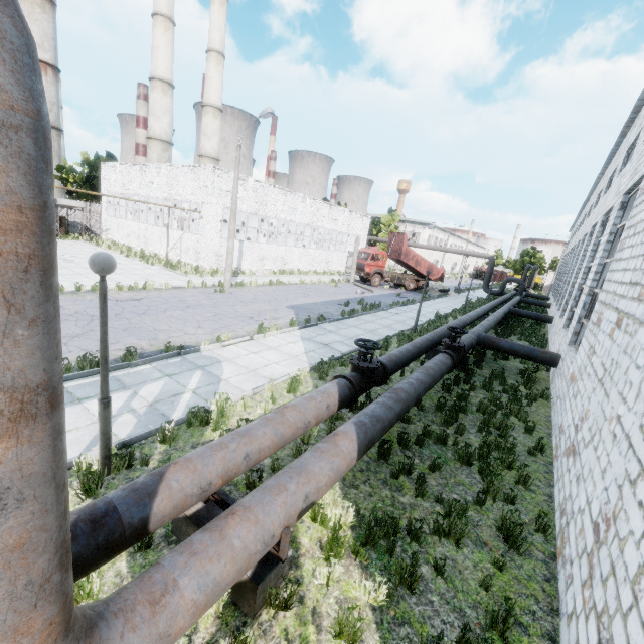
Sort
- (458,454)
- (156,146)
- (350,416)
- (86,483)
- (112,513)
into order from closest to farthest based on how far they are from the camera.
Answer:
(112,513) < (86,483) < (458,454) < (350,416) < (156,146)

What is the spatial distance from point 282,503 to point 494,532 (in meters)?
3.87

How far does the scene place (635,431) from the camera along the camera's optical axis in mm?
3664

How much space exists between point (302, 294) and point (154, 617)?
21.1m

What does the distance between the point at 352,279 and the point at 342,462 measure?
3041cm

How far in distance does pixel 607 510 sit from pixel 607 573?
0.73m

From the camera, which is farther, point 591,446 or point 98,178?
point 98,178

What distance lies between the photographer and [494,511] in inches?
222

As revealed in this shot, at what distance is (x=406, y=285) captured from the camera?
34938 mm

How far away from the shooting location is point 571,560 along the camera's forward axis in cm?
431

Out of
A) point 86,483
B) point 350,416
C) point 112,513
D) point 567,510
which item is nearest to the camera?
point 112,513

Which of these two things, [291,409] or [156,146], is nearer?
[291,409]

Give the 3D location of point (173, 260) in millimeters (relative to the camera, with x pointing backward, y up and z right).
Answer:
(-28125, 5405, -12964)

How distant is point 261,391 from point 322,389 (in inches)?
109

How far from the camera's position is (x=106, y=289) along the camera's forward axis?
4359 mm

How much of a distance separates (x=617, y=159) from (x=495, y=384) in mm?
13833

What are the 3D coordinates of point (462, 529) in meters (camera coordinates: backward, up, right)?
(-4.77, -3.08, 2.08)

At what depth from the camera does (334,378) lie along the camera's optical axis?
23.0 feet

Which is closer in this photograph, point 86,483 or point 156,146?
point 86,483

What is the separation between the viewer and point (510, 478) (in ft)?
21.6

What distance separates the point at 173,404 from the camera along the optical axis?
7.27 m

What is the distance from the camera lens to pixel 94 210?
3581 cm

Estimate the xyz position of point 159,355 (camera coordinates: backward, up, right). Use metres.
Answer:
(-9.23, -0.97, -4.66)
